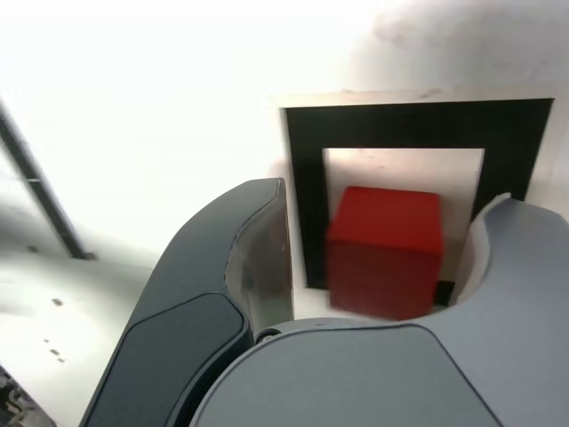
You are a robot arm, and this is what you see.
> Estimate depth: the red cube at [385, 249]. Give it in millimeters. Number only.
123
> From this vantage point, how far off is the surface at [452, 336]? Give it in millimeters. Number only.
59
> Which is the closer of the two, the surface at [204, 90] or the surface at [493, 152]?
surface at [493, 152]
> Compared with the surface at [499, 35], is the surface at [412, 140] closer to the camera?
No.
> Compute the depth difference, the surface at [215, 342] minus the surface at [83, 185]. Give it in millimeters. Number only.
-150
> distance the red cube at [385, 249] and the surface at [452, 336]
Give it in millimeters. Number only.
65
